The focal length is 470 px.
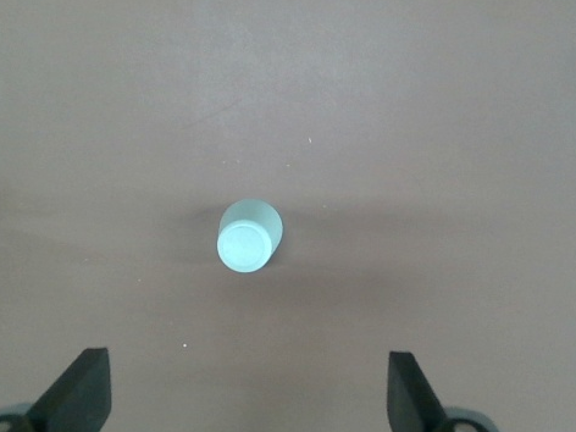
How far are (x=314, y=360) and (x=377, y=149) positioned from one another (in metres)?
0.276

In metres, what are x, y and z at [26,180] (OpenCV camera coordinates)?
(-0.317, -0.044, 0.564)

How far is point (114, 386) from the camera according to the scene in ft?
2.017

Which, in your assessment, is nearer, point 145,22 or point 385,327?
point 145,22

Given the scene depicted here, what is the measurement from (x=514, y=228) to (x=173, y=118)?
1.411 feet

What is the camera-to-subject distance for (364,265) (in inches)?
22.99

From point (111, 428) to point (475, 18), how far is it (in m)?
0.679

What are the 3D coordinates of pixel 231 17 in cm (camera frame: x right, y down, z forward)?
(-6.5, -22.7, 52.7)

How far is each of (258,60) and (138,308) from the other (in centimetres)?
33.7

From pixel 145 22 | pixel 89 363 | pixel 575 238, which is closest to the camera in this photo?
pixel 89 363

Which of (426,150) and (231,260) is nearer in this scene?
(231,260)

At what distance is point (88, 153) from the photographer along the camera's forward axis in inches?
21.94

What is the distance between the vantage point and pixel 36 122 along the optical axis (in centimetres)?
55.0

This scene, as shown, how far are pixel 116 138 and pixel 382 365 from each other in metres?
0.432

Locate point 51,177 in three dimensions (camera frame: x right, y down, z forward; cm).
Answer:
(-28.5, -4.7, 56.3)

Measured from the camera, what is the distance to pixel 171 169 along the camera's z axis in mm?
561

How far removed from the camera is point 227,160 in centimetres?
55.9

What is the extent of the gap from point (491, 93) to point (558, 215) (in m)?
0.171

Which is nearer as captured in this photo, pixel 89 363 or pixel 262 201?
pixel 89 363

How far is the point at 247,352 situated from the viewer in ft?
1.987

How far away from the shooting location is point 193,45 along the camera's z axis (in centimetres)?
53.3

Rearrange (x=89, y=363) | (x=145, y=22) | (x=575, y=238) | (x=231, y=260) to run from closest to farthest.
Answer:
(x=89, y=363), (x=231, y=260), (x=145, y=22), (x=575, y=238)

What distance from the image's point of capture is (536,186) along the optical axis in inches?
22.21
